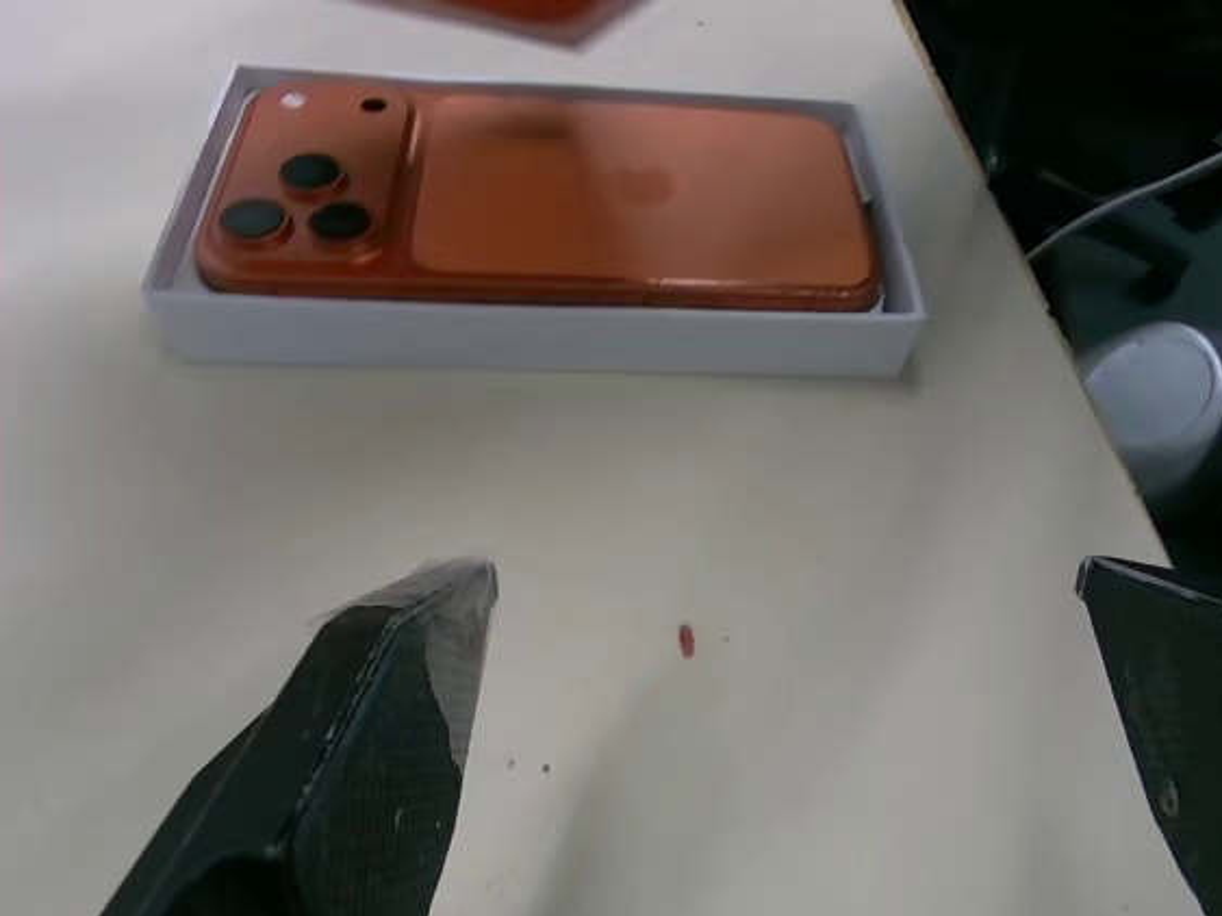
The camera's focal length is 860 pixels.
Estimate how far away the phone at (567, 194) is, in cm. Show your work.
Real size ≈ 16.5 cm
Edges: (215, 183), (862, 205)
Apparent size = √((862 − 215)² + (205 − 183)²) = 647 px
Depth = focal length × real size / apparent size = 860 × 16.5 / 647 = 21.9 cm
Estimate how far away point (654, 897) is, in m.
0.154
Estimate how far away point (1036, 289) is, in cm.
26.4
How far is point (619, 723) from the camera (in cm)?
17.1
